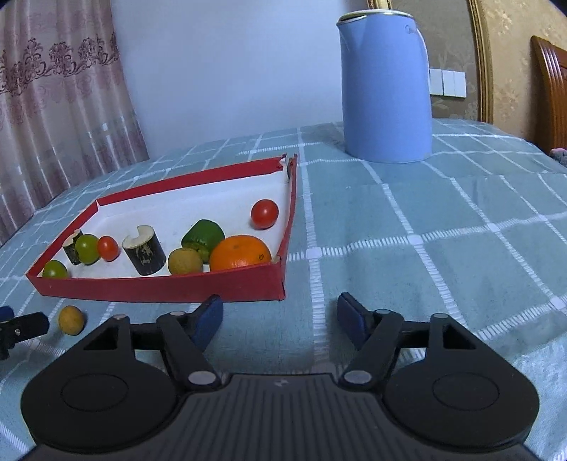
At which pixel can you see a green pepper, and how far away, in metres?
(203, 235), 0.214 metres

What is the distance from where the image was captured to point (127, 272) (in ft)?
0.768

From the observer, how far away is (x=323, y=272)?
0.641 feet

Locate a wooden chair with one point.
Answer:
(551, 92)

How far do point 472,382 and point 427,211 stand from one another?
0.728ft

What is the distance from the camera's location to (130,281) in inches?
6.87

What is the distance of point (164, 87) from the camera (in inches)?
41.38

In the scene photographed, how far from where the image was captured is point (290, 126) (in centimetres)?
102.3

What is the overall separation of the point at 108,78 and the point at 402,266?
156.0 cm

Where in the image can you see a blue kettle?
[385,89]

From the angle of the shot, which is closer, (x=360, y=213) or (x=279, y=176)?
(x=360, y=213)

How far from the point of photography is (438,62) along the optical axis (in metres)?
0.605

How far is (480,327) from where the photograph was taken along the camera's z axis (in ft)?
0.401

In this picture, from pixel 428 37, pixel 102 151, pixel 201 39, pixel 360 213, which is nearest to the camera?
pixel 360 213

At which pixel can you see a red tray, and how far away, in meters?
(161,285), 0.176 meters

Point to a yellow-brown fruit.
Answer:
(185, 261)

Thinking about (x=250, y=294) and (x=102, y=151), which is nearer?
(x=250, y=294)

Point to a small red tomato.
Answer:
(264, 214)

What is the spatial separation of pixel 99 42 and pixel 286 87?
107.7 cm

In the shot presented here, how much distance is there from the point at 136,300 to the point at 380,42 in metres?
0.405

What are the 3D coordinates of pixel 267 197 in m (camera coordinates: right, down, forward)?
(-0.014, -0.043, 0.303)

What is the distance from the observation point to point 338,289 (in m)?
0.178

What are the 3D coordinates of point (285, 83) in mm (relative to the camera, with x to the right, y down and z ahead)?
(20, -595, 919)
